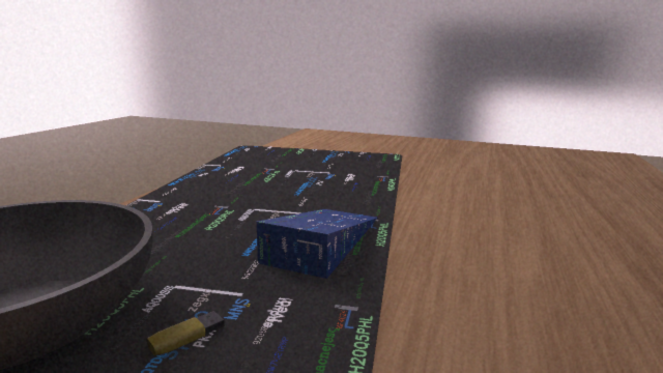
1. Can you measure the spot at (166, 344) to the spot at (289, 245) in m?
about 0.108 metres
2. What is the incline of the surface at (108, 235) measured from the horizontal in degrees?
about 61 degrees
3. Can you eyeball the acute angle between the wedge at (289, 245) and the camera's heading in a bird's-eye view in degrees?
about 22 degrees
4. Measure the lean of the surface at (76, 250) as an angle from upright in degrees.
about 42 degrees
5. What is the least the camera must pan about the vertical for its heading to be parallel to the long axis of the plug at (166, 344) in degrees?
about 47 degrees
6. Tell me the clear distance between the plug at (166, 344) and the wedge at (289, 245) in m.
about 0.071 metres
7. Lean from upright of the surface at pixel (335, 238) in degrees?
about 1 degree
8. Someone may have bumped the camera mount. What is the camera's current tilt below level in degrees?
about 17 degrees
